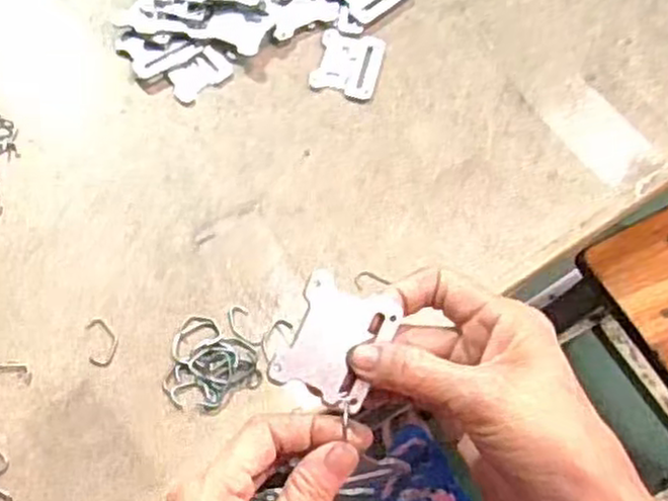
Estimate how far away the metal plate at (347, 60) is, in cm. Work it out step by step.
Opposite edges: (311, 71), (375, 89)
Actual size: about 4.7 cm
Size in the image = sqrt((375 - 311)^2 + (89 - 71)^2) = 66 px
Focal length: about 750 px
Depth = focal length * actual size / size in the image = 750 * 4.7 / 66 = 53.4 cm
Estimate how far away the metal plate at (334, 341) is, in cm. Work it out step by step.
Opposite edges: (387, 291), (331, 410)
Actual size: about 5.5 cm
Size in the image = sqrt((387 - 331)^2 + (410 - 291)^2) = 132 px
Depth = focal length * actual size / size in the image = 750 * 5.5 / 132 = 31.2 cm
